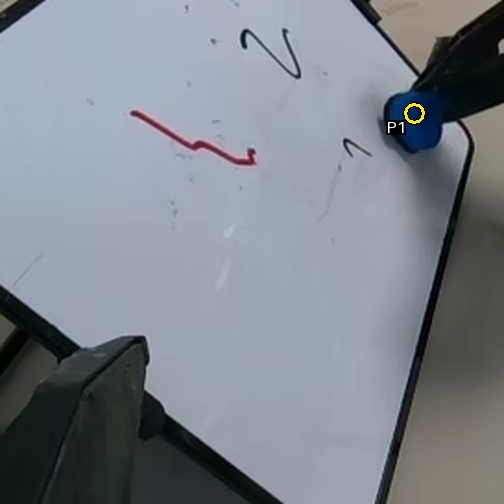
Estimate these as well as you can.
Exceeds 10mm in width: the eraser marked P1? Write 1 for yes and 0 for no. 1
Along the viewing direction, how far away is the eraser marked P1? Around 377mm.
